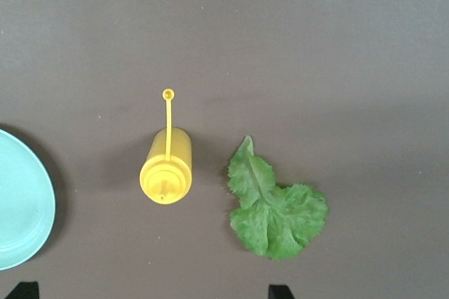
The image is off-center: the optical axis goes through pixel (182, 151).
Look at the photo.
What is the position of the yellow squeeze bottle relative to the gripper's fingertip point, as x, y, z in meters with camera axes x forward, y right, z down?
(0.176, -0.004, -0.040)
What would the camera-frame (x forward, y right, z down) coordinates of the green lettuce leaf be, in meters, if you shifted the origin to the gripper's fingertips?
(0.335, 0.132, 0.028)
